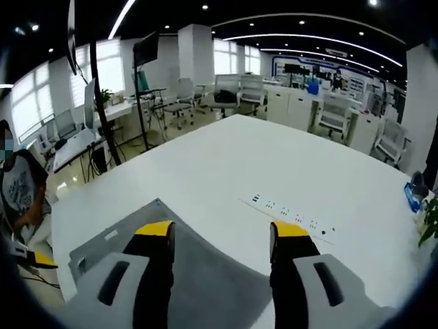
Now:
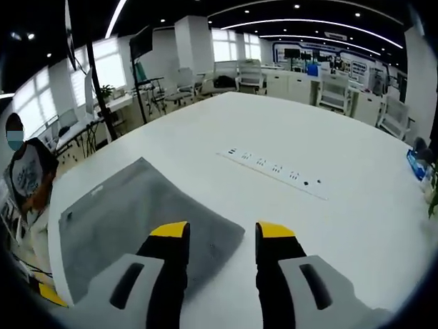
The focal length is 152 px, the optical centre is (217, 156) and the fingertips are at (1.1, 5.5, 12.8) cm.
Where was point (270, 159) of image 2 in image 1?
[278, 201]
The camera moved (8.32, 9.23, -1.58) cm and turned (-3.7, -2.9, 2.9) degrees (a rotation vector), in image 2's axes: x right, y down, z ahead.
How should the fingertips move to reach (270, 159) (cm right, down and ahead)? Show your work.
Same point in image 1: (278, 201)
Lens distortion: too large to triangulate
Depth ≈ 35.7 cm
Right of the camera ≈ 12.9 cm
Down from the camera ≈ 0.6 cm
Offset = (right, down, depth) − fingertips = (12.9, 0.6, 35.7) − (1.1, 5.5, 12.8) = (11.8, -4.9, 22.9) cm
Would the fingertips close on that exact spot? no
